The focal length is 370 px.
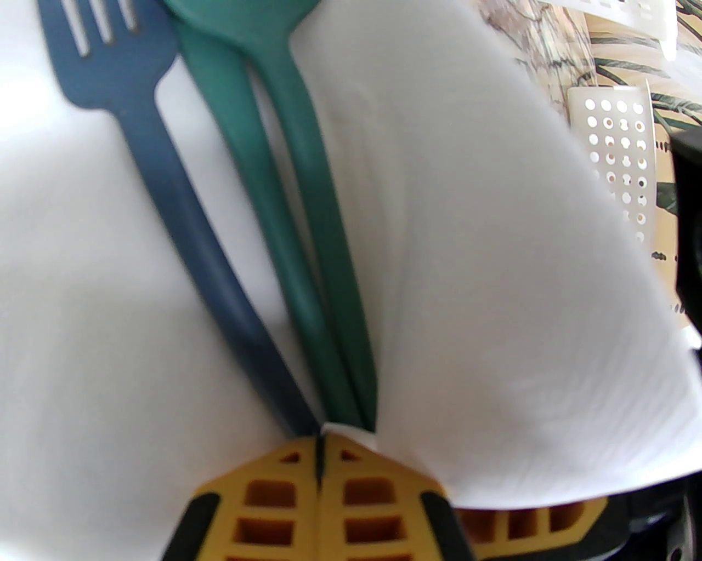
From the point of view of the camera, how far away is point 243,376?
79 mm

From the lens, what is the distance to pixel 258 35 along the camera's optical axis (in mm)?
61

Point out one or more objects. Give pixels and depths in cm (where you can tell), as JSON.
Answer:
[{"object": "napkin", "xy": [494, 273]}, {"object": "fork", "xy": [181, 219], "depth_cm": 6.2}]

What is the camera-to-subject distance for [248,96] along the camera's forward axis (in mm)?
66

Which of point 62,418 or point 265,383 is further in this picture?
point 265,383

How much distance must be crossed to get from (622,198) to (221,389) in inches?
11.99

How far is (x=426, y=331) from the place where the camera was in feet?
0.210

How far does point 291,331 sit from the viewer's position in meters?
0.085

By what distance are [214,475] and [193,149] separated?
7.5 centimetres

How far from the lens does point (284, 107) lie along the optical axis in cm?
6.9

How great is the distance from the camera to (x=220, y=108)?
0.062 meters

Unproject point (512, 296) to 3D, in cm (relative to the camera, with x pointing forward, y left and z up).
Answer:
(5.3, -3.1, -0.4)

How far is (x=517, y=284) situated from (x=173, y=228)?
0.197 feet

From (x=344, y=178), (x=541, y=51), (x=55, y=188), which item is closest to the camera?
(x=55, y=188)

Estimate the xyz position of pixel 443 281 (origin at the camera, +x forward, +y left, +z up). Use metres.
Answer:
(0.059, -0.021, -0.002)

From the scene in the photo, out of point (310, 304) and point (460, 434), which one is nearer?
point (460, 434)

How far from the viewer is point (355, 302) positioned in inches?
3.47
